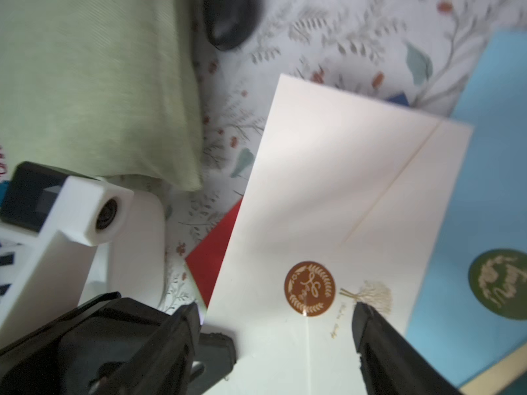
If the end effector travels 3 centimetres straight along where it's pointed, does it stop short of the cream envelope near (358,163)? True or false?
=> true
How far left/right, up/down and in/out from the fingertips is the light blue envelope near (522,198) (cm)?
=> You'd move 12.1 centimetres to the right, 3.7 centimetres up and 3.4 centimetres forward.
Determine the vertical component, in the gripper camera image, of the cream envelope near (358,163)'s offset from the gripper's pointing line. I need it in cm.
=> The cream envelope near (358,163) is 4.9 centimetres up.
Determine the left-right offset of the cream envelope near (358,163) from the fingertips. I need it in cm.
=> Roughly 4.3 centimetres to the right.
